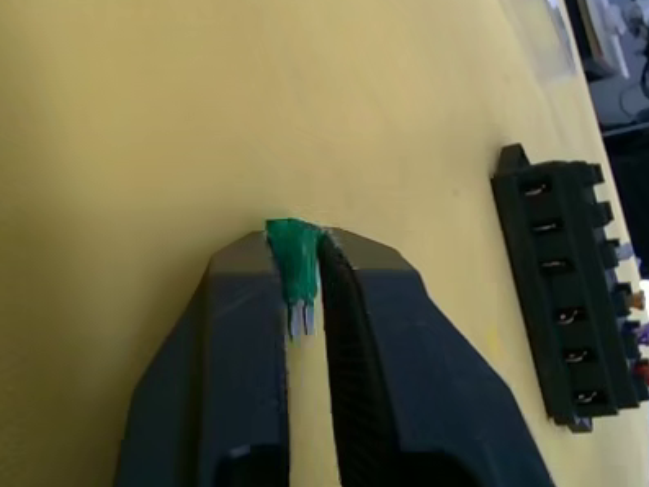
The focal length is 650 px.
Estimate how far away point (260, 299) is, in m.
0.076
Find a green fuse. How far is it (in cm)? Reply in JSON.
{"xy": [295, 237], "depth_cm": 10.5}
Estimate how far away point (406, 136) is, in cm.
17.0
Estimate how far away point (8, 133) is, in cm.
7.5
